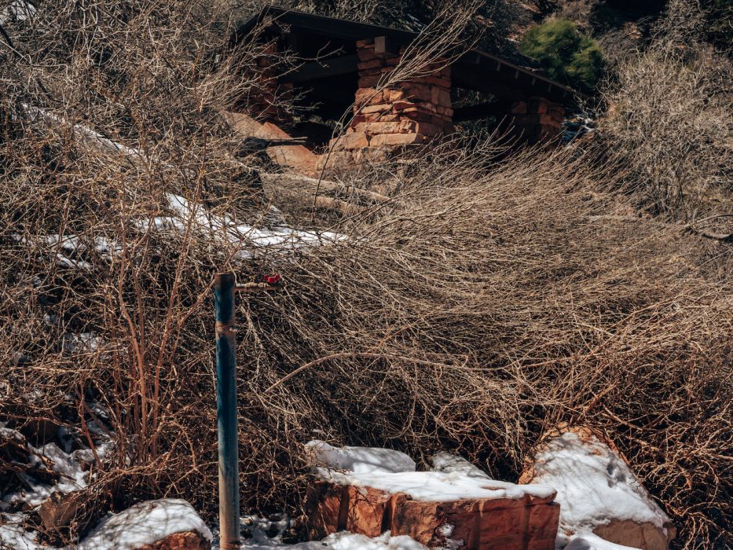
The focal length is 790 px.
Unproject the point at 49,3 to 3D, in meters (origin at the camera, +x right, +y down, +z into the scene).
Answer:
(-2.52, -2.16, 6.28)

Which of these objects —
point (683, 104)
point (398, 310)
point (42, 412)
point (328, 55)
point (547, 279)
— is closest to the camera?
point (42, 412)

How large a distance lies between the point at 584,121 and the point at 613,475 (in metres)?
9.93

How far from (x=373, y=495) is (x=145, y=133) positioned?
7.00ft

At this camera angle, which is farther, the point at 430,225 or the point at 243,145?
the point at 243,145

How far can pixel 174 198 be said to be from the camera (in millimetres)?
4972

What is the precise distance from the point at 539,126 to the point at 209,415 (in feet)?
25.3

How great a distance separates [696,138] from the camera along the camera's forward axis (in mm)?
10703

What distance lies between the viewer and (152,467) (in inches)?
140

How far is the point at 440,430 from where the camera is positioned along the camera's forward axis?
15.8 ft

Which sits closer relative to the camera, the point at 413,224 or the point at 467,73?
the point at 413,224

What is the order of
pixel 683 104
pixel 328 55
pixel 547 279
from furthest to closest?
pixel 683 104
pixel 328 55
pixel 547 279

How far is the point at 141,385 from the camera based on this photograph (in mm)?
3522

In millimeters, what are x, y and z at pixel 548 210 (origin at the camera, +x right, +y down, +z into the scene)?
(1366, -484, 6135)

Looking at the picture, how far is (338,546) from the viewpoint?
3613 mm

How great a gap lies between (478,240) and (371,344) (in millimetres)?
1235

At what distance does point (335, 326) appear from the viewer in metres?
4.88

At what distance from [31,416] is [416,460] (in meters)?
2.18

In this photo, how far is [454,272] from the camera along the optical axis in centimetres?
489

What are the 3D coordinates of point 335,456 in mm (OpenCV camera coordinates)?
(-160, 942, 4072)

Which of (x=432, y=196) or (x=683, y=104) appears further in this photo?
(x=683, y=104)

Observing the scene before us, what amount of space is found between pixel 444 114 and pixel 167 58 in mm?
4172

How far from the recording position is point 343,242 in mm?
4942
